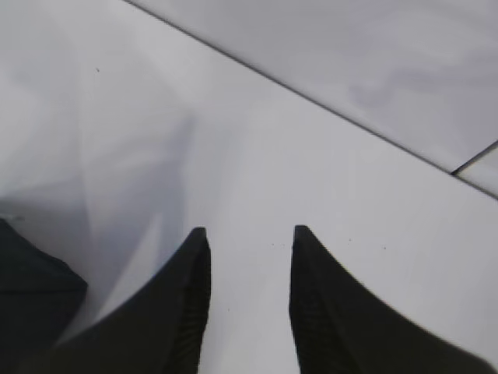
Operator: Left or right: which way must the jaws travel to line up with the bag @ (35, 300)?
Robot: Left.
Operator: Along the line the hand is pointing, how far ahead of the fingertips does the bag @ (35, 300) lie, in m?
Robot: ~0.087 m.
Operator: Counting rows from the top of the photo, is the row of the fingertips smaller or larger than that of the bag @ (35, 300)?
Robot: Smaller.
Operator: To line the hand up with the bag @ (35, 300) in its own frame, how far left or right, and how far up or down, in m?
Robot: 0.129 m left; 0.096 m down.
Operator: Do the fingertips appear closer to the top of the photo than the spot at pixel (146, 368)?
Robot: Yes.
